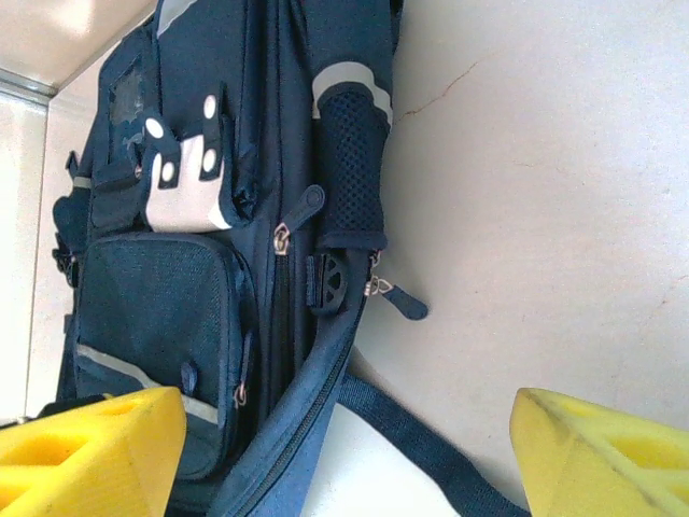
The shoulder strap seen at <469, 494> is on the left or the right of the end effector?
right

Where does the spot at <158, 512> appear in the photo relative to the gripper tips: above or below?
below

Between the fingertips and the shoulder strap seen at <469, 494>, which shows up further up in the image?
the fingertips

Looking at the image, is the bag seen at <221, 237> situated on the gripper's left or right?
left

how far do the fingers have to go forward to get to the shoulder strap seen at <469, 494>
6.7 cm

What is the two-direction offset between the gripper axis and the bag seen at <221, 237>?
left by 7.3 cm, down by 2.7 cm

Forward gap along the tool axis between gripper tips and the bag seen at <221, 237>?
15.5 cm

